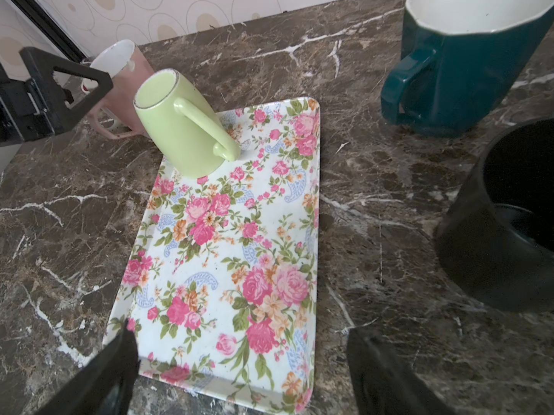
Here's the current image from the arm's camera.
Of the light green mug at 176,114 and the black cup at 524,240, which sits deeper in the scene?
The light green mug.
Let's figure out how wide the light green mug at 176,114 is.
7.3 centimetres.
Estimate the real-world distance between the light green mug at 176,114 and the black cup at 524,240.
26.4 centimetres.
